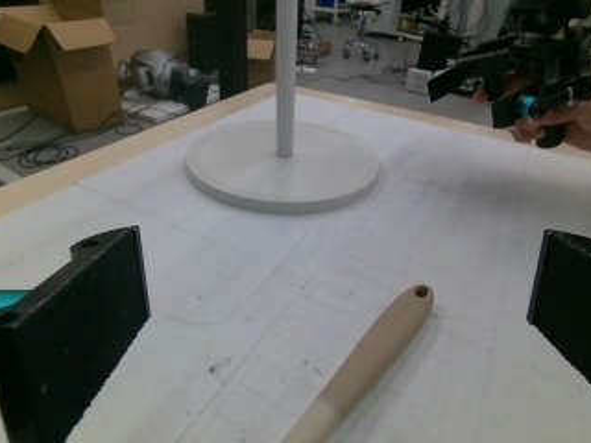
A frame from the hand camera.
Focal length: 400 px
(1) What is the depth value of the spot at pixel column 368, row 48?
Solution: roughly 363.6 cm
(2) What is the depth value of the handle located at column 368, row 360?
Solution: roughly 22.1 cm
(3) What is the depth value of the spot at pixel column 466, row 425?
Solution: roughly 20.5 cm
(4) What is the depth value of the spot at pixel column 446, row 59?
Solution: roughly 289.2 cm
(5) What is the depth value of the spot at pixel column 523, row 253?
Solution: roughly 33.3 cm
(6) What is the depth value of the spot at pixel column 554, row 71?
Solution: roughly 33.0 cm
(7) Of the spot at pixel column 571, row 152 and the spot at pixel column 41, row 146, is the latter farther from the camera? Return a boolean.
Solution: true
